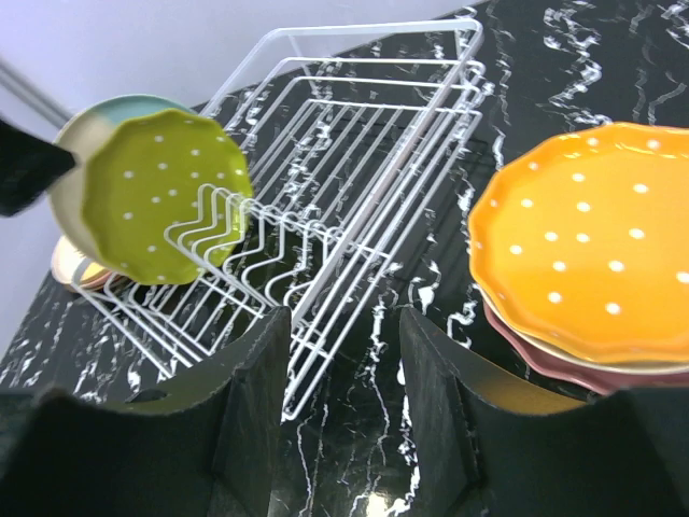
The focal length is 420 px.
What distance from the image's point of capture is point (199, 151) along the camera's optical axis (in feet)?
1.558

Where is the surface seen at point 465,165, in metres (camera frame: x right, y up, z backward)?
(0.125, 0.105, -0.450)

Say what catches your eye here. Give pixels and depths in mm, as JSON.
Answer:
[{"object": "orange dotted plate", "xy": [592, 237], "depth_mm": 306}]

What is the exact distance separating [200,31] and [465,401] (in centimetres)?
76.3

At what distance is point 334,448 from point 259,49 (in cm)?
60.2

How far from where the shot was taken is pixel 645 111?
0.390 m

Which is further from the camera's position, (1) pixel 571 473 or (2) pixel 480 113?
(2) pixel 480 113

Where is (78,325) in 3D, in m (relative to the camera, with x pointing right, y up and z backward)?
(-0.396, -0.091, -0.610)

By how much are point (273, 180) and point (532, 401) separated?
0.547 metres

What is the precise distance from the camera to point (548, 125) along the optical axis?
0.430 meters

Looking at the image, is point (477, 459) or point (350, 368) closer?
point (477, 459)

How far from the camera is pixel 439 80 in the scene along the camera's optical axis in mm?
537

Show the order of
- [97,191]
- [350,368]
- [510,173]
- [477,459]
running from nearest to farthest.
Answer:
[477,459] → [510,173] → [350,368] → [97,191]

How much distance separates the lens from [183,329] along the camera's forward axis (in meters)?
0.509

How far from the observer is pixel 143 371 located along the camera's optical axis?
505 millimetres

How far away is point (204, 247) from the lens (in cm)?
50.4

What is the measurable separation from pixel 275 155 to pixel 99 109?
22.9 centimetres

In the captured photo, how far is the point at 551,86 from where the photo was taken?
453 mm
